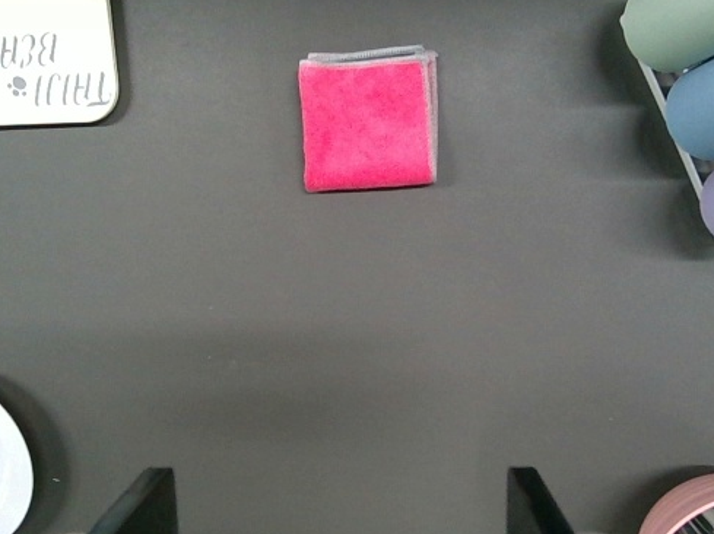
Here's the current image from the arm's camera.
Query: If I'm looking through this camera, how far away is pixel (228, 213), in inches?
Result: Its depth is about 21.9 in.
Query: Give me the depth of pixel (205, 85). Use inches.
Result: Approximately 21.3 in.
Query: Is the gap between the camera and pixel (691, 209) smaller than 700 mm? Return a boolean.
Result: true
